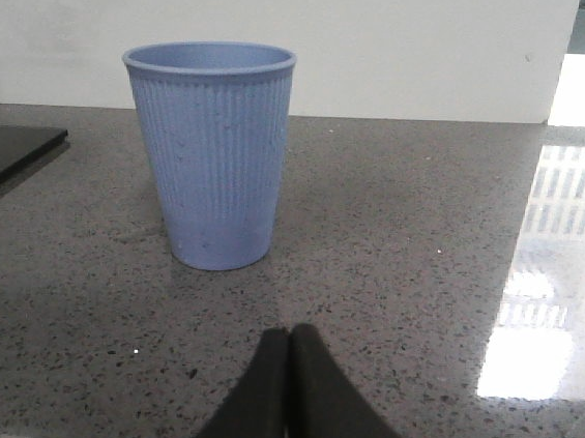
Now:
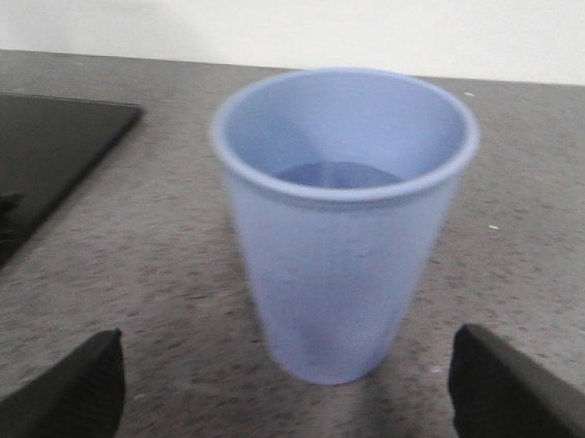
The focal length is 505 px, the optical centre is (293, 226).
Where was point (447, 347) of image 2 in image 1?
[312, 249]
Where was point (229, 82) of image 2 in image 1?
hidden
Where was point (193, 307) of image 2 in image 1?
[113, 238]
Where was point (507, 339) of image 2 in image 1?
[355, 243]
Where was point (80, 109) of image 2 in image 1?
[12, 131]
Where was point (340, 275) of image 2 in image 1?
[218, 147]
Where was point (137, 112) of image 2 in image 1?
[64, 132]
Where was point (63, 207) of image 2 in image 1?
out of view
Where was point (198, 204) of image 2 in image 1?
[117, 185]
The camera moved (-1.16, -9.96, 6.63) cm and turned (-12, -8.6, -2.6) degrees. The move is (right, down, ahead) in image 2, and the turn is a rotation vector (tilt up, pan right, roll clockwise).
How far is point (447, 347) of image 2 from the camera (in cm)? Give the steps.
Same point in image 1: (312, 249)
Lens distortion: small
With the camera's turn undone = (312, 249) rotated by (12, 8.6, 2.6) degrees = (391, 144)
Shift in y = 144 - 347 = -203 px
Pixels from centre = 144 - 226 = -82 px
Depth = (focal length × move down - pixels from centre × move ahead) / shift = (505 × (-9.96) - (-82) × 6.63) / (-203) = (-5029.8 - (-543.66)) / (-203) = -4486.14 / (-203) = 22.1 cm
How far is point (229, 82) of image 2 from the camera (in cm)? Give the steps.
Same point in image 1: hidden, so can't triangulate
Estimated depth ≈ 43.5 cm
